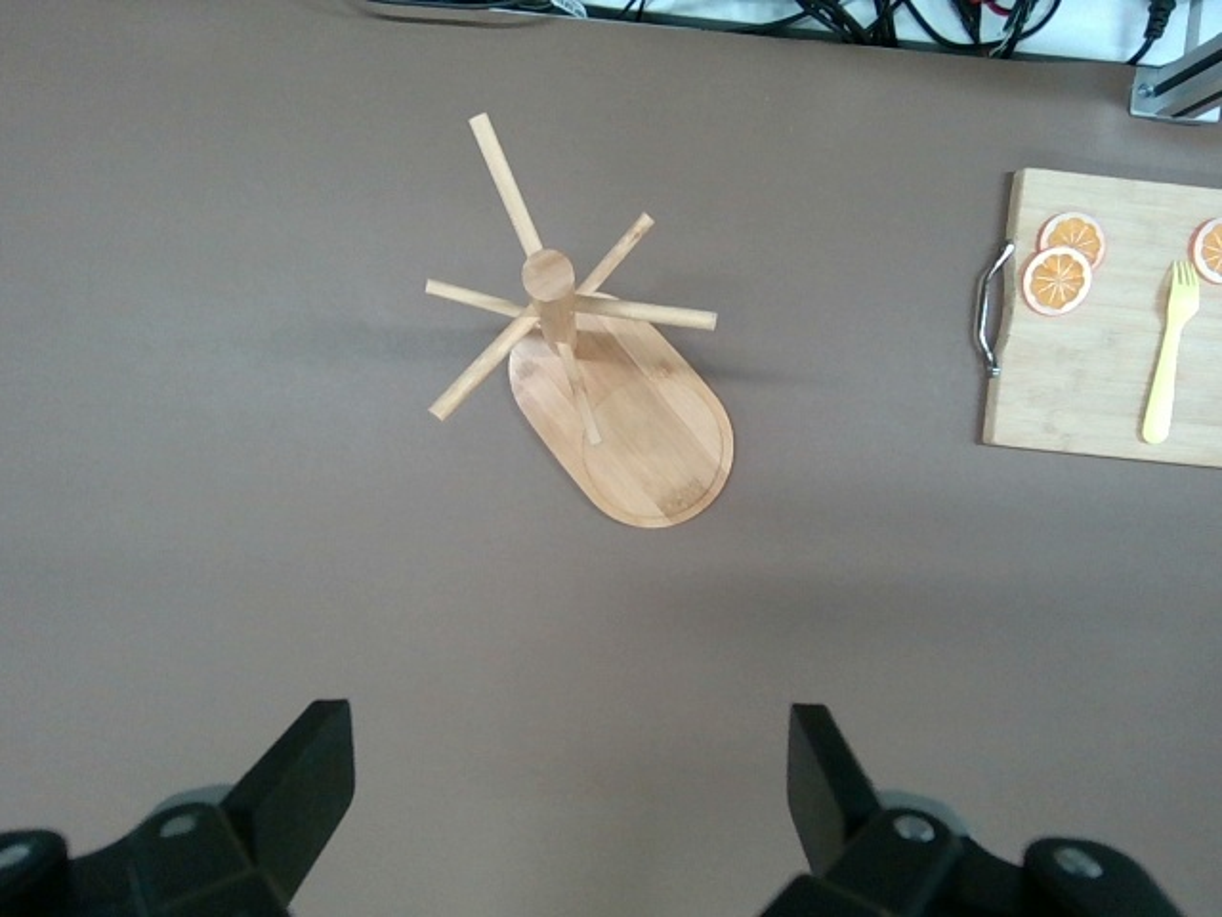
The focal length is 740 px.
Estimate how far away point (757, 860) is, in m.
0.667
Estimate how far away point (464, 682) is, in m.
0.644
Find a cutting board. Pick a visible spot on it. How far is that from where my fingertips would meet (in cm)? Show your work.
Where the fingertips would meet: pixel (570, 746), depth ≈ 16.4 cm
Cutting board: pixel (1072, 390), depth ≈ 64.0 cm
Ahead = object depth - fingertip depth = 64.0 - 16.4 = 47.6 cm
Right of the fingertips ≈ 40.7 cm
Down from the fingertips ≈ -12.8 cm
Distance = √(ahead² + right² + down²) = √(47.6² + 40.7² + (-12.8)²) = 63.9 cm
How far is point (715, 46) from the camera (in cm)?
62.4
